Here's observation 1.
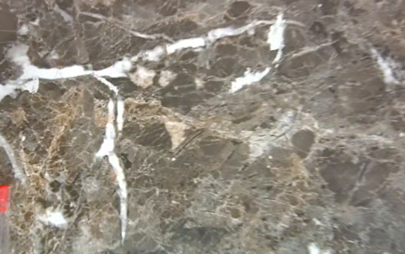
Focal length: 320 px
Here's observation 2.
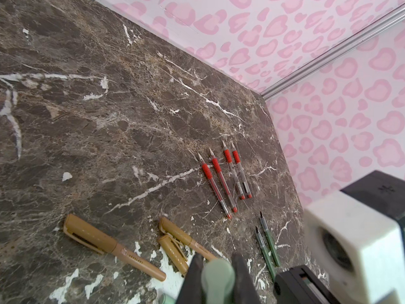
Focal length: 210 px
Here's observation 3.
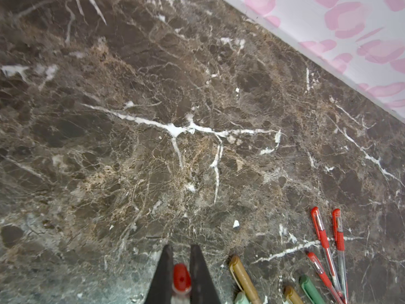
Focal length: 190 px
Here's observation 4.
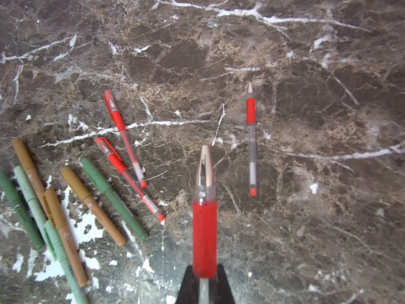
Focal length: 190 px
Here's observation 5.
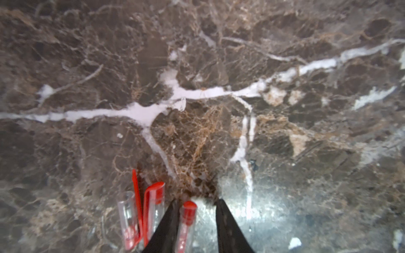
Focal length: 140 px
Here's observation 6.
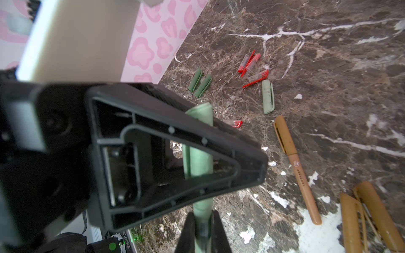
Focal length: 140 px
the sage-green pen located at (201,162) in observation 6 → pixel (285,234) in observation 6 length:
7.8 inches
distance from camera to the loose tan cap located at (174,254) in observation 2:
11.6 inches
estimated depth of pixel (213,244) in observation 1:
7.8 inches
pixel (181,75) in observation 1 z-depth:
7.4 inches
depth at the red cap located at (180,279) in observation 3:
2.9 inches
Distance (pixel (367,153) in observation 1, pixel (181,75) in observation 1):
5.4 inches
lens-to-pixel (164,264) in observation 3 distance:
3.4 inches
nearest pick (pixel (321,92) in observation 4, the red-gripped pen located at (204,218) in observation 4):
The red-gripped pen located at (204,218) in observation 4
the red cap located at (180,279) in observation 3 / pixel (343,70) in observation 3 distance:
19.6 inches
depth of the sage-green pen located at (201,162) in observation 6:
2.9 inches
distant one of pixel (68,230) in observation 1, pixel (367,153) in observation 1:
Pixel (367,153) in observation 1
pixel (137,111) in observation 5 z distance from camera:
3.5 inches
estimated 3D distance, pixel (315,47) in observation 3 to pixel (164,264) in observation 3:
17.4 inches
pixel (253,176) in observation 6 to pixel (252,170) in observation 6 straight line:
0.1 inches
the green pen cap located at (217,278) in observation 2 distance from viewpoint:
3.0 inches
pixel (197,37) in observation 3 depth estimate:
9.7 inches
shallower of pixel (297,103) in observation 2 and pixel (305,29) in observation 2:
Pixel (305,29) in observation 2
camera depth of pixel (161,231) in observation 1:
7.2 inches
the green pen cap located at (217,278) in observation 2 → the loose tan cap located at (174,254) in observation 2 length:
9.5 inches
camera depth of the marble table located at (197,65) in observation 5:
3.4 inches
